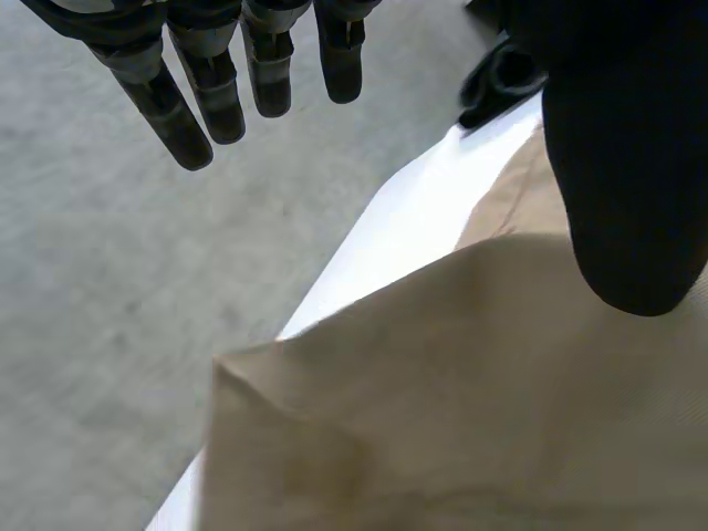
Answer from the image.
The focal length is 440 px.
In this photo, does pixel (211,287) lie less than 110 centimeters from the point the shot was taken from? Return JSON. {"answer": true}
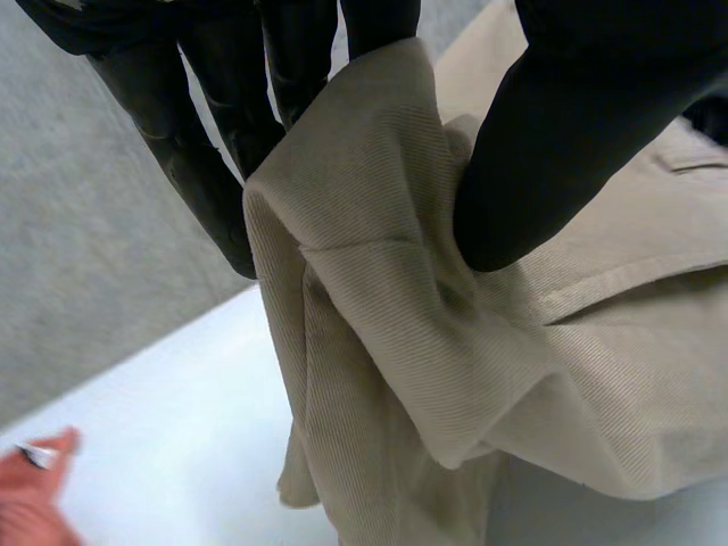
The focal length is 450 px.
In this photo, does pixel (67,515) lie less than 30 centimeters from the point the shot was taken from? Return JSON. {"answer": false}
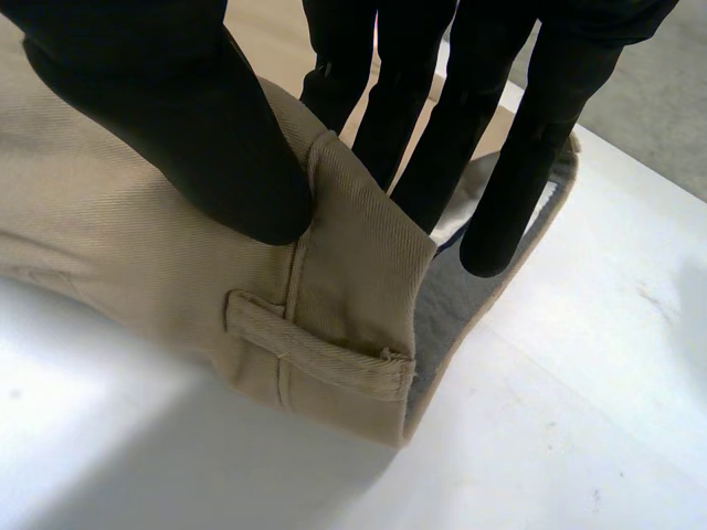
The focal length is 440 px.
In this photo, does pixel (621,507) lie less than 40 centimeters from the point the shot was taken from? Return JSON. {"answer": true}
